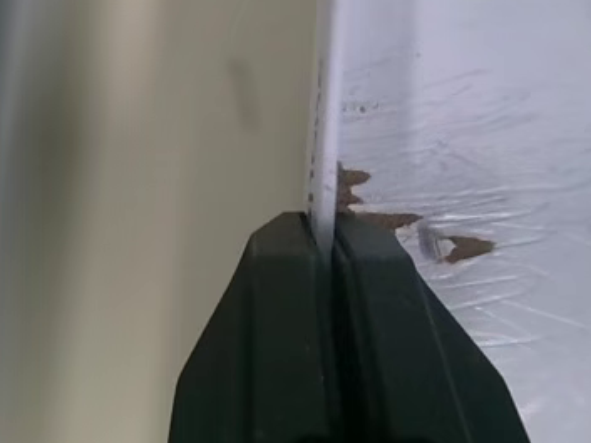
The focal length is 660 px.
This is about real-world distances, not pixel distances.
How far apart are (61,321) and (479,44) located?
0.293 feet

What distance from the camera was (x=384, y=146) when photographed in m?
0.109

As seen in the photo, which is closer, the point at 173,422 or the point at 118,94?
the point at 173,422

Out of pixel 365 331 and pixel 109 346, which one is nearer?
pixel 365 331

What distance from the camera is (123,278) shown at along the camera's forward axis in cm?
12.5

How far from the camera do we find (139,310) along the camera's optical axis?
0.125 metres

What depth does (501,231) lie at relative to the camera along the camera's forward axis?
0.111m

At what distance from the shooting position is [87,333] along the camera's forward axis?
4.84 inches

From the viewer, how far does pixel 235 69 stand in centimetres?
12.7

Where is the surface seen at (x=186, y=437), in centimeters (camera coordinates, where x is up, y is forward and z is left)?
(-2.0, 6.2, 1.0)

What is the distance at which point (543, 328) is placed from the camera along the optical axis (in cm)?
11.2

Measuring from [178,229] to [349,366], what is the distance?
65mm

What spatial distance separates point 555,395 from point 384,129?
52mm

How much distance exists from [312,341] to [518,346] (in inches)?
2.25

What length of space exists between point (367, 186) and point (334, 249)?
0.029 m

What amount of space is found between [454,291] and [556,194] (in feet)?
0.077

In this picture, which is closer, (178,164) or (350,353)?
(350,353)

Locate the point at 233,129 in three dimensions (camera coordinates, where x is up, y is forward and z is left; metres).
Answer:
(0.018, 0.126, 0.012)

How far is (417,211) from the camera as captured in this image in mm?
109

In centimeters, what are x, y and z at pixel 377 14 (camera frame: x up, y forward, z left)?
(3.5, 10.9, -1.4)

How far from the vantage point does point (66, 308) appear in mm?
122
